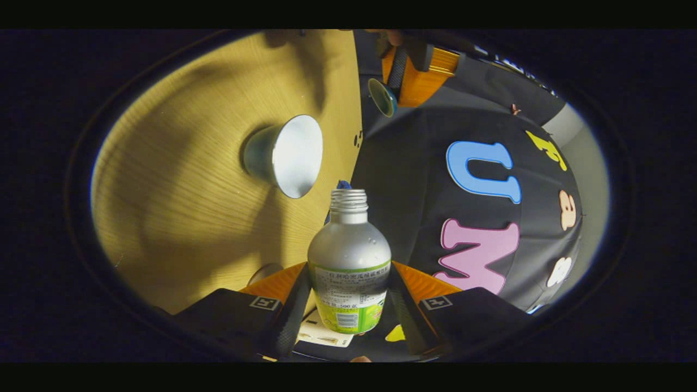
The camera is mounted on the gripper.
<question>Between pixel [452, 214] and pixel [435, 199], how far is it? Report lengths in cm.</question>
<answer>Best guess: 7.4 cm.</answer>
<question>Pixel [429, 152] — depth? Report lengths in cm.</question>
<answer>Looks like 52.3 cm.</answer>
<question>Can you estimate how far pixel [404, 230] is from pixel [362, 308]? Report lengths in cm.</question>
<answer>Somewhere around 38.7 cm.</answer>
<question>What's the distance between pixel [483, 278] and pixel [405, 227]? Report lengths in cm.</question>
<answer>Around 30.2 cm, point to point.</answer>
